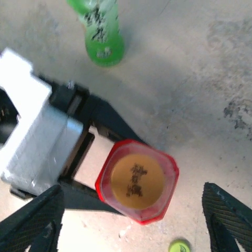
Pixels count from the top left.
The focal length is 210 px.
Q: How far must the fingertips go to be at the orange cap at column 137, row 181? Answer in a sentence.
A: From the end effector fingertips to the orange cap at column 137, row 181 it is 1.2 centimeters.
